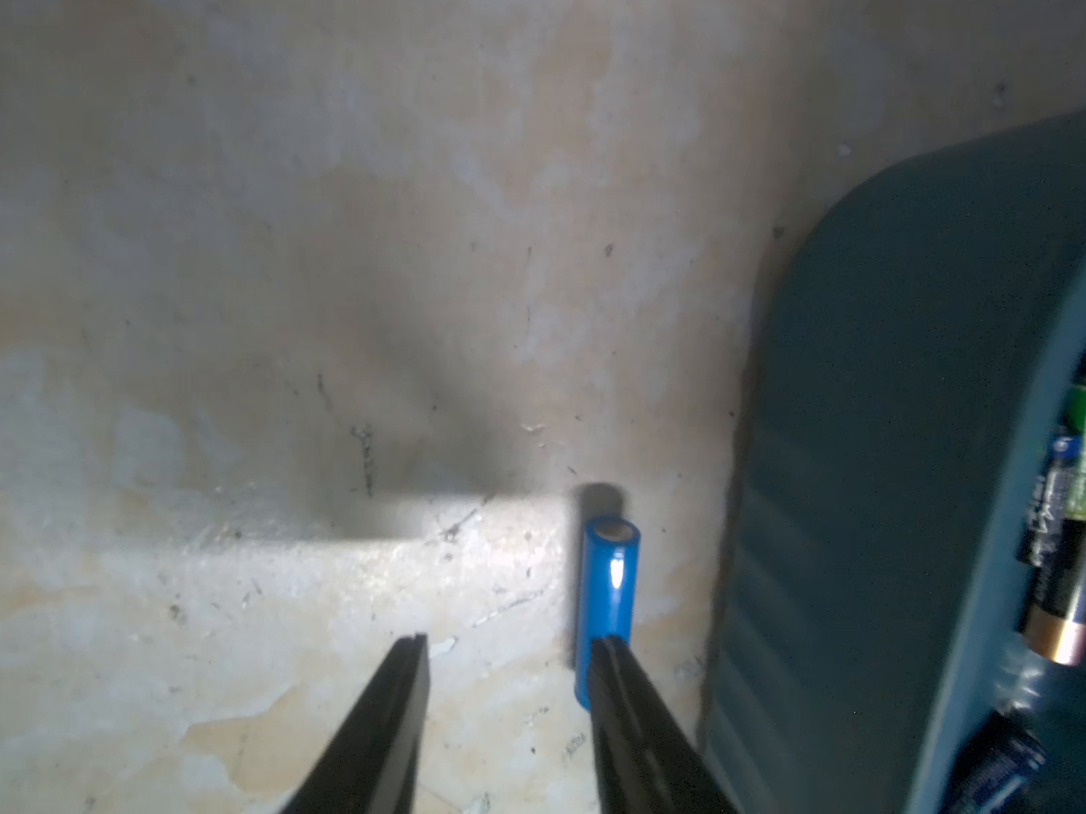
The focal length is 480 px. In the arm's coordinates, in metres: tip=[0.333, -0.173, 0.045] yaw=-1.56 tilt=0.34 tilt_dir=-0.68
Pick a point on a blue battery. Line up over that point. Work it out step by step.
Blue battery: at (610, 581)
Where the gripper would land: (499, 570)
Error right in the image ≈ 0.025 m
Error up in the image ≈ 0.001 m
Image right, in the arm's axes = (cos(yaw), sin(yaw)) = (cos(-1.56), sin(-1.56)) = (0.011, -1.000)
Image up, in the arm's axes = (-sin(yaw), cos(yaw)) = (1.000, 0.011)
Move = error right × image right + error up × image up = 0.025 × (0.011, -1.000) + 0.001 × (1.000, 0.011) = (0.001, -0.025) m
New position = tip + move = (0.333, -0.173) + (0.001, -0.025) = (0.334, -0.198) m
Distance to move = √(0.001² + (-0.025)²) = 0.025 m
Lined up already (within 0.02 m)? 0.025 ≥ 0.02, so no
